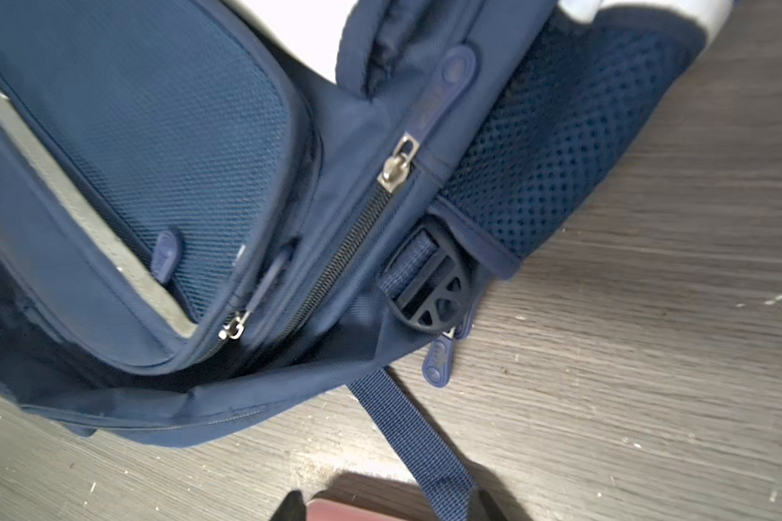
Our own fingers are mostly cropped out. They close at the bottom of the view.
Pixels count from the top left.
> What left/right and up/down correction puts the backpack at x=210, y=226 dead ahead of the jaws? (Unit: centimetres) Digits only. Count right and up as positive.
(-7.4, +4.5)
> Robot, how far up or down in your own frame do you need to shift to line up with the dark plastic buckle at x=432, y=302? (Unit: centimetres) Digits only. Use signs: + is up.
+2.7
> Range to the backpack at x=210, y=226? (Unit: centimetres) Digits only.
14.4
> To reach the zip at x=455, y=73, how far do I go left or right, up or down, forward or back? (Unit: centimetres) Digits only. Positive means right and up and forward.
(+1.6, +9.3, +6.6)
